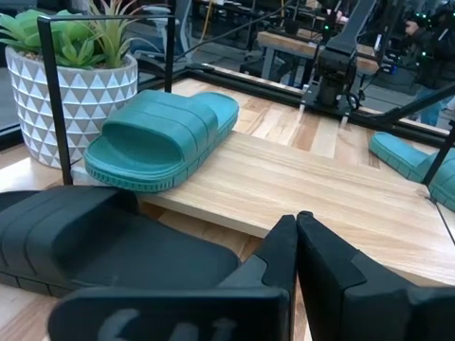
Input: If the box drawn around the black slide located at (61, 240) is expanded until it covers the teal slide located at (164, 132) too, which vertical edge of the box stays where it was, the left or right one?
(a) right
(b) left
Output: b
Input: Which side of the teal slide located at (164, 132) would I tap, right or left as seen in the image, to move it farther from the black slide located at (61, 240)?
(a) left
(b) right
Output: a
